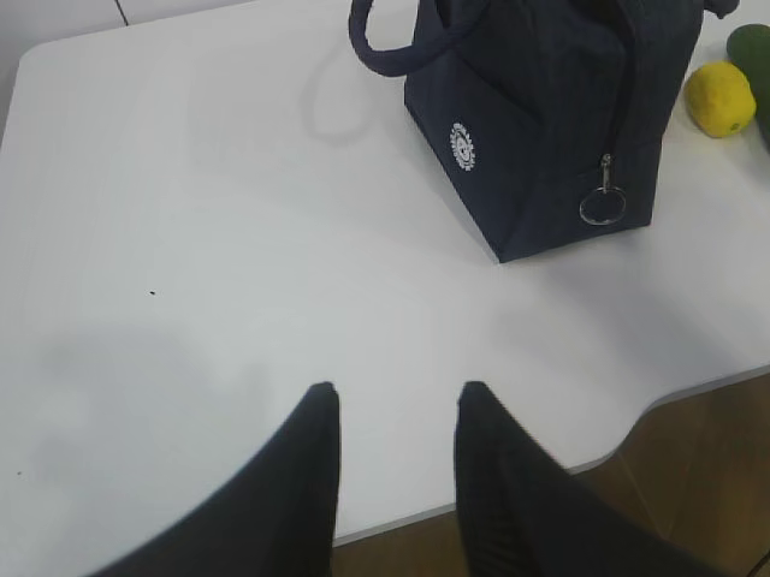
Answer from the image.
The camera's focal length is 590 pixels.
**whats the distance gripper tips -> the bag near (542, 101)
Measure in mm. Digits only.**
265

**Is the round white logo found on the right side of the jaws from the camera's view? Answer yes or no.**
Yes

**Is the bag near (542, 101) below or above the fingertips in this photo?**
Above

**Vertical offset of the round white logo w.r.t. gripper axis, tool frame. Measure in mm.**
up by 5

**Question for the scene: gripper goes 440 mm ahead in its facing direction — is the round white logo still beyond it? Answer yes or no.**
No

